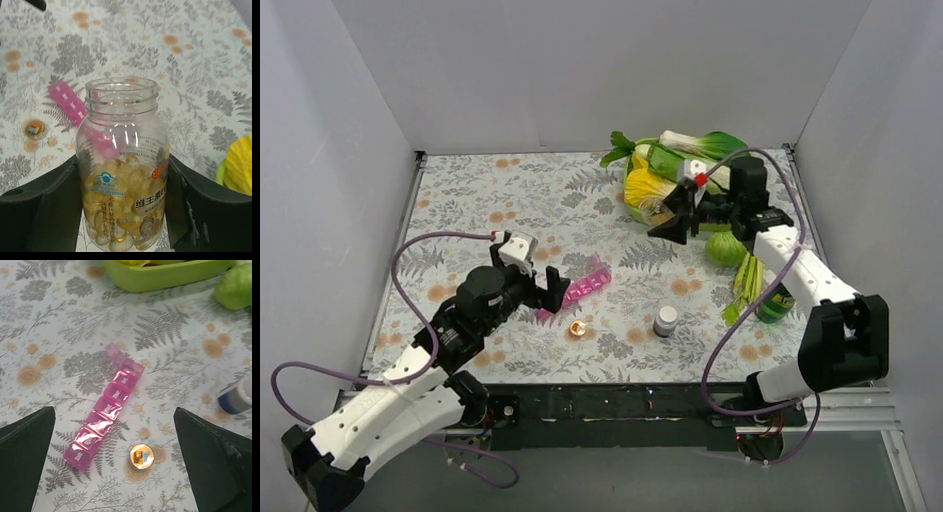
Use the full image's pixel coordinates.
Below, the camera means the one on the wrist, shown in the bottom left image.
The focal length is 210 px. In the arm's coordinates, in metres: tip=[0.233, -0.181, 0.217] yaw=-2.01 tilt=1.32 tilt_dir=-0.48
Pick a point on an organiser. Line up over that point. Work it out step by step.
Organiser: at (105, 409)
Spot straight below the gripper: (97, 449)
Gap right in the image ≈ 0.009 m
Gap up in the image ≈ 0.061 m
Image right, in the arm's axes = (cos(yaw), sin(yaw)) = (cos(-2.01), sin(-2.01)) = (-0.425, -0.905)
Image up, in the arm's axes = (-sin(yaw), cos(yaw)) = (0.905, -0.425)
Move = gap right × image right + gap up × image up = 0.009 × (-0.425, -0.905) + 0.061 × (0.905, -0.425) = (0.051, -0.034) m
Target = tip + move = (0.233, -0.181) + (0.051, -0.034) = (0.284, -0.215) m
Length of the move = √(0.051² + (-0.034)²) = 0.061 m
Lined up before moving (within 0.02 m)? 0.061 ≥ 0.02, so no
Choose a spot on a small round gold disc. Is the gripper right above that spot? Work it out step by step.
Small round gold disc: at (141, 456)
Spot straight below the gripper: (97, 449)
Gap right in the image ≈ 0.069 m
Gap up in the image ≈ -0.007 m
Image right, in the arm's axes = (cos(yaw), sin(yaw)) = (cos(-2.01), sin(-2.01)) = (-0.425, -0.905)
Image up, in the arm's axes = (-sin(yaw), cos(yaw)) = (0.905, -0.425)
Move = gap right × image right + gap up × image up = 0.069 × (-0.425, -0.905) + (-0.007) × (0.905, -0.425) = (-0.036, -0.059) m
Target = tip + move = (0.233, -0.181) + (-0.036, -0.059) = (0.197, -0.240) m
Length of the move = √((-0.036)² + (-0.059)²) = 0.069 m
Lined up (within 0.02 m)? 0.069 ≥ 0.02, so no
